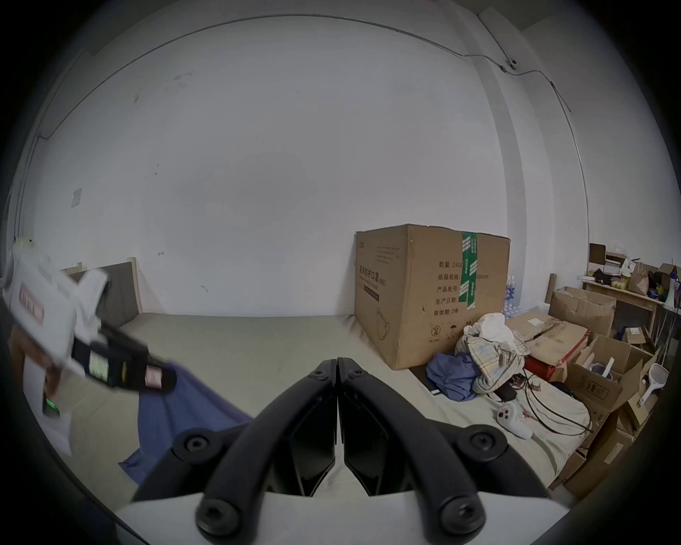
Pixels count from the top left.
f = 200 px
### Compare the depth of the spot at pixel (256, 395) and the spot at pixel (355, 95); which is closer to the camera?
The spot at pixel (256, 395)

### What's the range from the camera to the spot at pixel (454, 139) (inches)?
Roughly 47.0 inches

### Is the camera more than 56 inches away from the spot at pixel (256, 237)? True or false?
False

